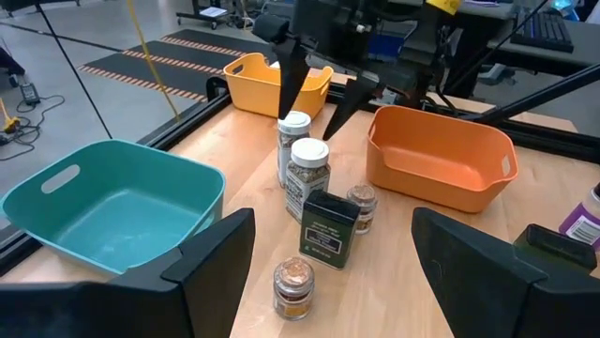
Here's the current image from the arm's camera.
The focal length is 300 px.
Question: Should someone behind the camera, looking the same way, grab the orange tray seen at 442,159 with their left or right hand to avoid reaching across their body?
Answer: right

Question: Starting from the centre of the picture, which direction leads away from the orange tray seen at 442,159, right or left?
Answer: left

